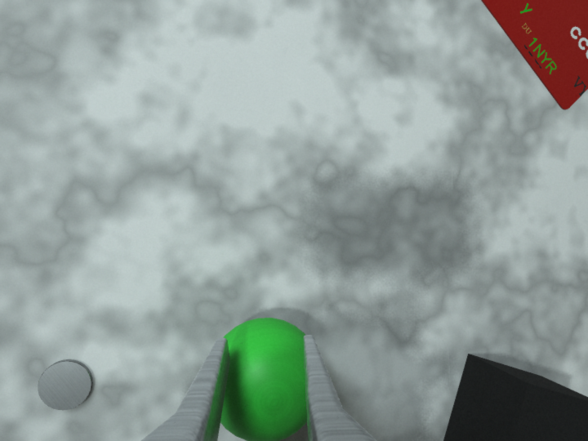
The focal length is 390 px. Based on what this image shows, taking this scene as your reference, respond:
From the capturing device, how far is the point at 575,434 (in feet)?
0.509

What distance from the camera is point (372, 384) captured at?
0.176 meters

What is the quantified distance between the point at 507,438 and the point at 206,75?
189 mm

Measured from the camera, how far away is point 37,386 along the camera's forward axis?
14.7 cm

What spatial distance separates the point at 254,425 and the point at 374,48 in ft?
0.532

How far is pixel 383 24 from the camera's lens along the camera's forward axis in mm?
180

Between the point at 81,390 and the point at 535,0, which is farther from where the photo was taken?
the point at 535,0

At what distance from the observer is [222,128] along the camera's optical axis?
16.4 cm

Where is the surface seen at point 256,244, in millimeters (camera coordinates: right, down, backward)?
(-16, 10, -167)

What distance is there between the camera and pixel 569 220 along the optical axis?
0.200 meters

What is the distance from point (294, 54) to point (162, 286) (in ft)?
0.374

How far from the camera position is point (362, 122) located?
17.7 cm

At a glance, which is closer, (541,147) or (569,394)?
(569,394)

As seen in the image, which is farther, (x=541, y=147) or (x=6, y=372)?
(x=541, y=147)

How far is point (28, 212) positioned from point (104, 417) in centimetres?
8.5

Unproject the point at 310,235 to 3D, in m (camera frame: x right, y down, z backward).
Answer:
(0.007, 0.007, -0.172)

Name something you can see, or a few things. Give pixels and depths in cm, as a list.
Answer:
- coin (65,385): 14.9 cm
- ball (265,380): 12.5 cm
- card (550,42): 19.8 cm

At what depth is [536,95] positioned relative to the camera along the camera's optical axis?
19.7cm
